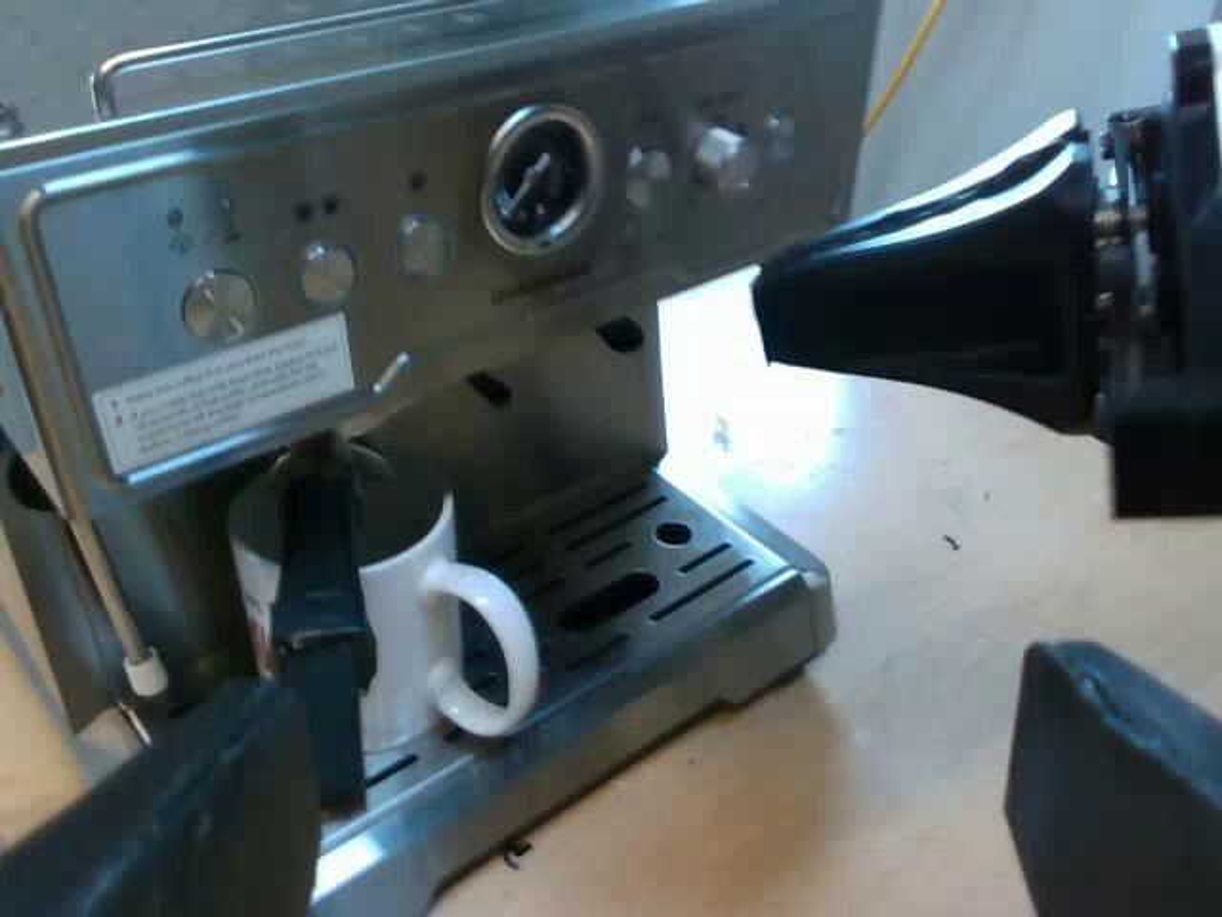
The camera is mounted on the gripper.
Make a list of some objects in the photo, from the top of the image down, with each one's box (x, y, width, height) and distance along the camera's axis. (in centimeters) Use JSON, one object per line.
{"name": "silver espresso machine", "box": [0, 0, 878, 913], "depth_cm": 33.4}
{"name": "black portafilter", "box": [754, 34, 468, 482], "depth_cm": 22.2}
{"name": "white mug", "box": [229, 457, 309, 294], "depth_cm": 41.2}

